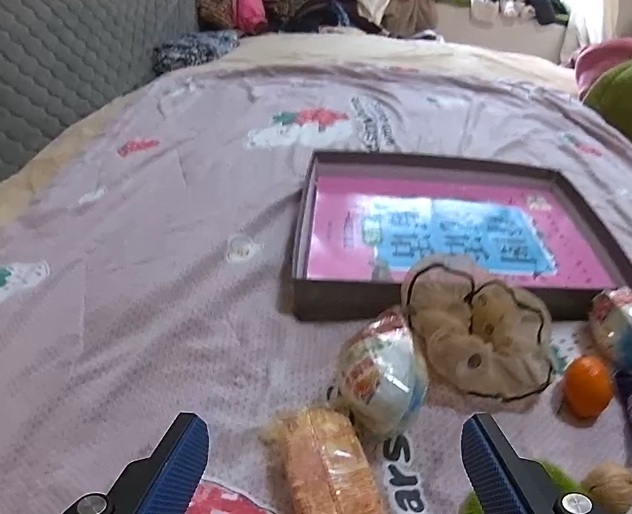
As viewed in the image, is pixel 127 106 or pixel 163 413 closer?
pixel 163 413

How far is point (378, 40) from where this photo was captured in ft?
4.607

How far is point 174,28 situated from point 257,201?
1.370 m

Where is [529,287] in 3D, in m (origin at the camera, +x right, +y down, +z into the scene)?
(0.153, 0.019, 0.273)

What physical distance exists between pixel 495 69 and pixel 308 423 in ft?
3.999

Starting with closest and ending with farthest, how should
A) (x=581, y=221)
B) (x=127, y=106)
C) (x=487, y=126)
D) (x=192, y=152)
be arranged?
1. (x=581, y=221)
2. (x=192, y=152)
3. (x=487, y=126)
4. (x=127, y=106)

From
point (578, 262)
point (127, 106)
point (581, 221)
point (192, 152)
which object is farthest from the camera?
point (127, 106)

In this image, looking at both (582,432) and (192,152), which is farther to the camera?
(192,152)

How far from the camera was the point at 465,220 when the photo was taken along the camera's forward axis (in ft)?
1.309

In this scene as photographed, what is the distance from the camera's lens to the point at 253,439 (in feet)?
0.712

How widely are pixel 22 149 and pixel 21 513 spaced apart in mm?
752

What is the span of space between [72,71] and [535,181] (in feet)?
3.356

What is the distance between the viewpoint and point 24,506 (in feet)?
0.547

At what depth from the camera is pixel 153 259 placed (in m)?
0.348

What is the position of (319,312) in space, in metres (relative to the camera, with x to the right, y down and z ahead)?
(0.002, 0.040, 0.303)

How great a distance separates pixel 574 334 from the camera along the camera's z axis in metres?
0.269

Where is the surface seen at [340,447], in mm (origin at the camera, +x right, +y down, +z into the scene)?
(12, 93, 191)

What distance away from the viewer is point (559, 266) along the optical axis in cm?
33.8

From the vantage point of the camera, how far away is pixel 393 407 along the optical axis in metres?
0.197

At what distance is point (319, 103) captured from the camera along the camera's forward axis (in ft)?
2.229

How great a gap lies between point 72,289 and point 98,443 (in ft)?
0.525

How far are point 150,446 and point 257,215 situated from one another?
9.71 inches

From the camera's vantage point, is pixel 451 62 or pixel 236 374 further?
pixel 451 62
